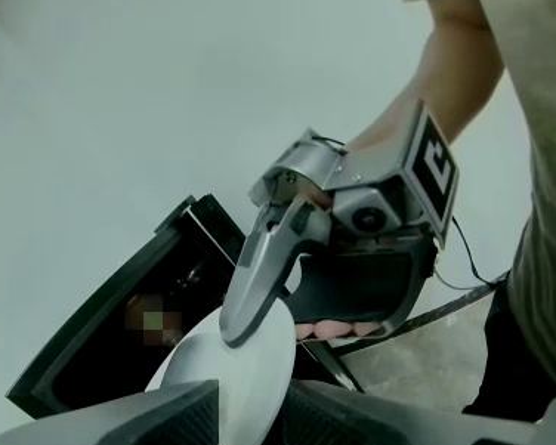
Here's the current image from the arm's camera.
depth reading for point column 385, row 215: 12.3 cm
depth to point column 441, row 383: 65.2 cm
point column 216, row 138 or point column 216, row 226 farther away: Point column 216, row 138
